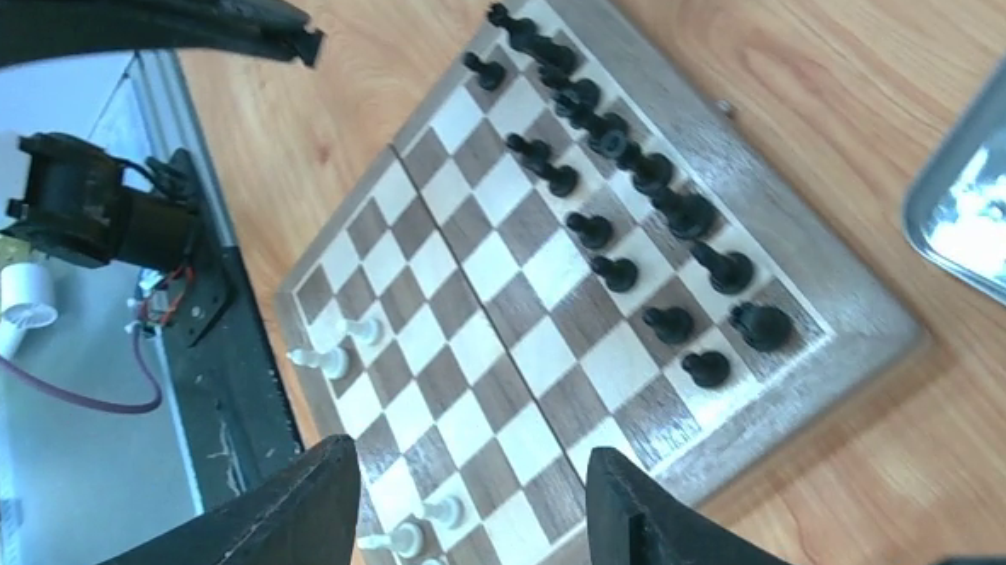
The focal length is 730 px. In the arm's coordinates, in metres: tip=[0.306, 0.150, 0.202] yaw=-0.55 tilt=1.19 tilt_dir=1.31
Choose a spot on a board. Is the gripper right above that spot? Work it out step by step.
Board: at (518, 373)
Where the gripper would land: (764, 492)
Error right in the picture ~ -0.107 m
Error up in the picture ~ 0.061 m
Picture right, in the arm's axes = (cos(yaw), sin(yaw)) = (cos(-0.55), sin(-0.55)) = (0.853, -0.523)
Picture up, in the arm's axes = (-sin(yaw), cos(yaw)) = (0.523, 0.853)
Move = error right * picture right + error up * picture up = -0.107 * (0.853, -0.523) + 0.061 * (0.523, 0.853) = (-0.059, 0.108) m
Goal = tip + move = (0.306, 0.150) + (-0.059, 0.108) = (0.247, 0.258) m
Distance to move = sqrt((-0.059)**2 + 0.108**2) = 0.123 m
Lined up (within 0.02 m)? 0.123 >= 0.02, so no
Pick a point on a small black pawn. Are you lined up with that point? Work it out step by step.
Small black pawn: at (613, 269)
Where the gripper would land: (764, 492)
Error right in the picture ~ -0.045 m
Error up in the picture ~ 0.096 m
Picture right, in the arm's axes = (cos(yaw), sin(yaw)) = (cos(-0.55), sin(-0.55)) = (0.853, -0.523)
Picture up, in the arm's axes = (-sin(yaw), cos(yaw)) = (0.523, 0.853)
Move = error right * picture right + error up * picture up = -0.045 * (0.853, -0.523) + 0.096 * (0.523, 0.853) = (0.012, 0.105) m
Goal = tip + move = (0.306, 0.150) + (0.012, 0.105) = (0.318, 0.255) m
Distance to move = sqrt(0.012**2 + 0.105**2) = 0.106 m
Lined up (within 0.02 m)? 0.106 >= 0.02, so no
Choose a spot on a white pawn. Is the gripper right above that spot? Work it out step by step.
White pawn: at (402, 542)
Where the gripper would land: (764, 492)
Error right in the picture ~ -0.181 m
Error up in the picture ~ -0.019 m
Picture right, in the arm's axes = (cos(yaw), sin(yaw)) = (cos(-0.55), sin(-0.55)) = (0.853, -0.523)
Picture up, in the arm's axes = (-sin(yaw), cos(yaw)) = (0.523, 0.853)
Move = error right * picture right + error up * picture up = -0.181 * (0.853, -0.523) + (-0.019) * (0.523, 0.853) = (-0.164, 0.078) m
Goal = tip + move = (0.306, 0.150) + (-0.164, 0.078) = (0.142, 0.228) m
Distance to move = sqrt((-0.164)**2 + 0.078**2) = 0.182 m
Lined up (within 0.02 m)? 0.182 >= 0.02, so no
